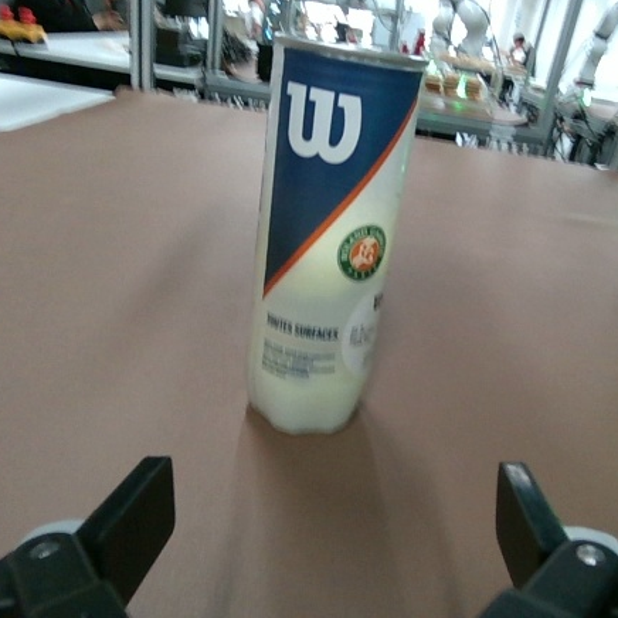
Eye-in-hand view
Question: how wide would u say the blue-and-white Wilson can is
Answer: 2.6 in

Question: Give me the range from the camera to the blue-and-white Wilson can.
Answer: 9.3 in

